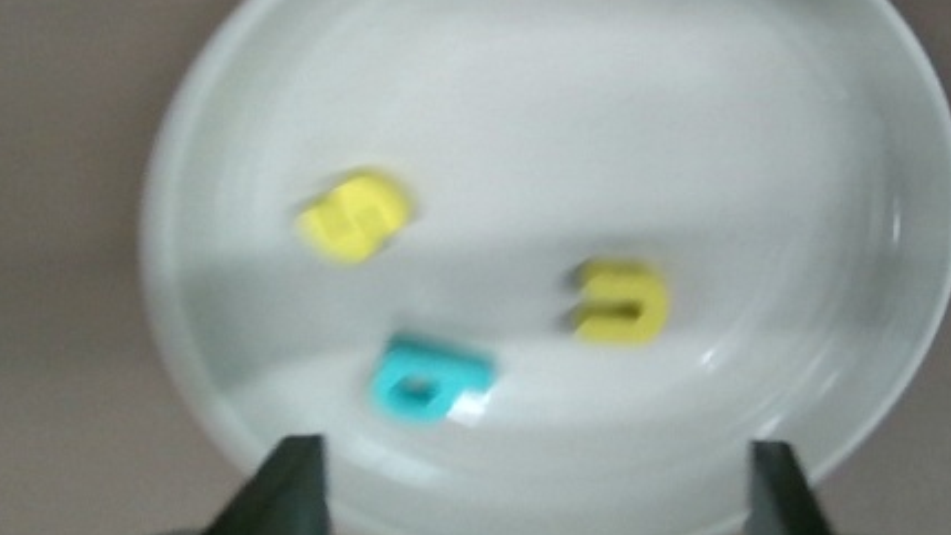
[request] How far must the end effector move forward until its tips are level with the beige plate at (615,47)? Measure in millimetres. Answer in JSON.
[reply] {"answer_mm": 59}
[request] What's the planar correction from the current tool axis to the beige plate at (615,47)? Measure in millimetres. Answer in JSON. Use signs: + is right and down.
[reply] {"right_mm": 15, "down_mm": -81}
